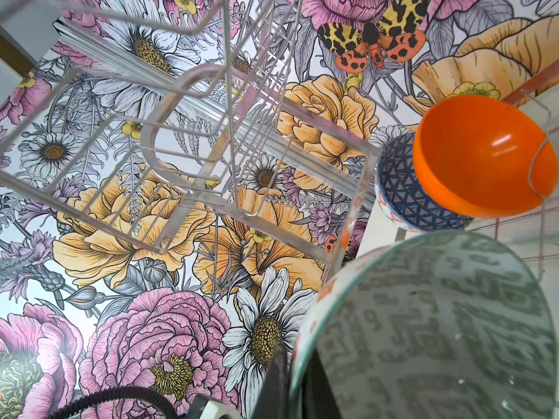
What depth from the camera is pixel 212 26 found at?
0.47 metres

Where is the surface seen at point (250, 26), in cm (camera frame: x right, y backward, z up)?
(-4.8, -42.9, 29.8)

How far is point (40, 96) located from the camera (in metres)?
0.64

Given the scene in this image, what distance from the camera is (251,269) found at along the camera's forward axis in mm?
610

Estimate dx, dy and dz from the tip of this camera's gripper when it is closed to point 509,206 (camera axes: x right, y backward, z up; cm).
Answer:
(17.4, -7.9, 5.7)

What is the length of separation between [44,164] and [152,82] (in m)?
0.32

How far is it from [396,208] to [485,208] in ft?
0.24

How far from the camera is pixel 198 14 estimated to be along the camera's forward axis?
466 millimetres

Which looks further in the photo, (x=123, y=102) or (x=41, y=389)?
(x=123, y=102)

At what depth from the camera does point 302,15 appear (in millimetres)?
372

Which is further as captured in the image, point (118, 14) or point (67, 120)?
point (67, 120)

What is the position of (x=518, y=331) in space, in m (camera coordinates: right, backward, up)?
(0.113, -0.100, -0.054)

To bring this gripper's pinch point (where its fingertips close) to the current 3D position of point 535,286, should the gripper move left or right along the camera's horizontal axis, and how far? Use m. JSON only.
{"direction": "right", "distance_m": 0.109}

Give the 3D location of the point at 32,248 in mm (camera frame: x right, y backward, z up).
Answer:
(-553, -564, -83)

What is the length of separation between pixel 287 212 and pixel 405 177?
1.432 feet

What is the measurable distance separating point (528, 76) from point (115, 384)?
2.910 ft

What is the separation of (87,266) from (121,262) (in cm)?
7.0

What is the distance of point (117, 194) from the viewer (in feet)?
2.01

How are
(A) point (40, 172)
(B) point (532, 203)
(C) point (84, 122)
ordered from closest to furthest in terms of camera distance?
1. (B) point (532, 203)
2. (A) point (40, 172)
3. (C) point (84, 122)

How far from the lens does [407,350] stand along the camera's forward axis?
123 millimetres

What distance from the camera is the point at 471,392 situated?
107mm

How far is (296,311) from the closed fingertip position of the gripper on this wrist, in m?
0.55

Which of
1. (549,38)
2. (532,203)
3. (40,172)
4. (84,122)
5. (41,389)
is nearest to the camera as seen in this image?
(532,203)

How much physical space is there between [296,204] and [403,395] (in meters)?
0.56

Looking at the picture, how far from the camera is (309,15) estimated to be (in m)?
0.37

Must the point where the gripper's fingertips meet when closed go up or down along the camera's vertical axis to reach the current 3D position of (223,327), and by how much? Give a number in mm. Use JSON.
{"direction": "down", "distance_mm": 215}

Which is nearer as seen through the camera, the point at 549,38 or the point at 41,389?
the point at 549,38
